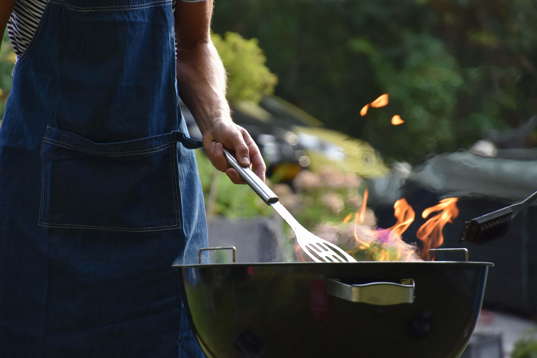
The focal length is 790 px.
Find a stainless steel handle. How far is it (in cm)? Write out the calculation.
Position in the image: (374, 292)
Edges: (326, 290), (413, 293)
Span in pixels = sqrt((413 - 326)^2 + (293 - 290)^2) = 87 px
Physical span: about 13.7 cm
Distance = focal length * physical span / span in pixels = 790 * 13.7 / 87 = 124.4 cm
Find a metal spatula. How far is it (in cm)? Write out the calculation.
Position in the image: (301, 233)
Edges: (224, 153), (355, 262)
Span in pixels = sqrt((355 - 224)^2 + (262 - 153)^2) = 170 px
Physical span: about 31.4 cm
Distance = focal length * physical span / span in pixels = 790 * 31.4 / 170 = 145.9 cm
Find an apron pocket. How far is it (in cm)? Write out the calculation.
Position in the image: (109, 183)
Edges: (41, 179), (178, 188)
Span in pixels = sqrt((178 - 41)^2 + (188 - 179)^2) = 137 px
Physical span: about 27.1 cm
Distance = focal length * physical span / span in pixels = 790 * 27.1 / 137 = 156.3 cm
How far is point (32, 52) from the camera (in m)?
1.600
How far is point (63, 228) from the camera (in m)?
1.549
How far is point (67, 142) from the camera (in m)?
1.551
